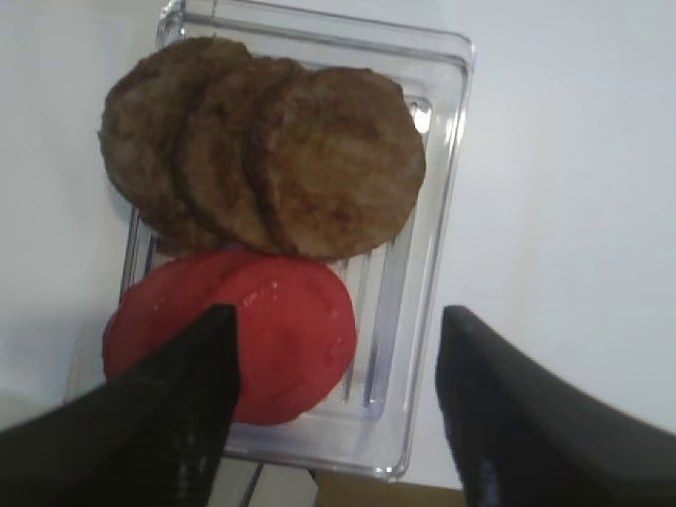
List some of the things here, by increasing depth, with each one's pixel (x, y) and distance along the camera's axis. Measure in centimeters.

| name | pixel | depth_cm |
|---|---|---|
| brown meat patty | [144, 117] | 20.1 |
| brown meat patty | [210, 172] | 21.0 |
| red tomato slice | [157, 307] | 21.8 |
| brown meat patty | [336, 165] | 23.0 |
| red tomato slice | [297, 327] | 24.5 |
| clear plastic tray | [364, 426] | 27.3 |

